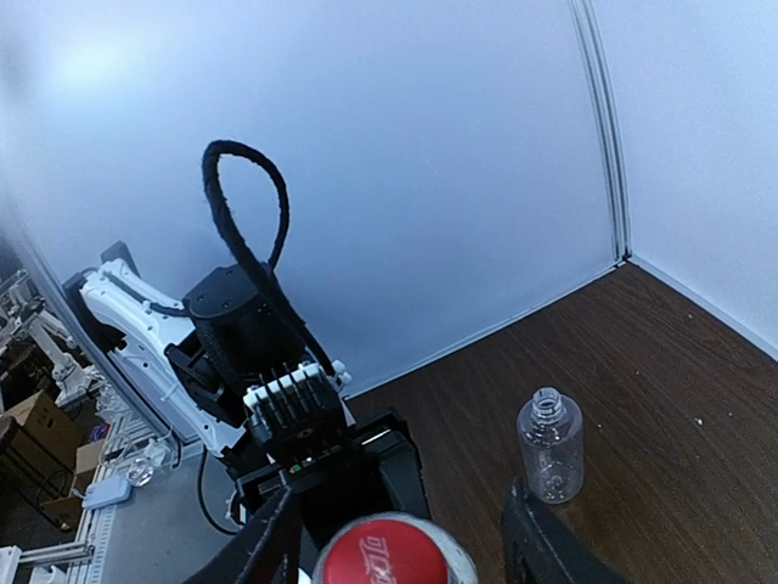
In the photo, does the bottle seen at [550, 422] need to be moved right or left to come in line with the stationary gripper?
left

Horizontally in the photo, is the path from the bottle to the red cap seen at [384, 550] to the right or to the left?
left

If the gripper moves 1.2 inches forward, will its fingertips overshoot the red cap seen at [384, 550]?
yes

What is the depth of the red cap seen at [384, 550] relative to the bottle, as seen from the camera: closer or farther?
closer

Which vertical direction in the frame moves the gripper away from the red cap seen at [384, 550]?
up

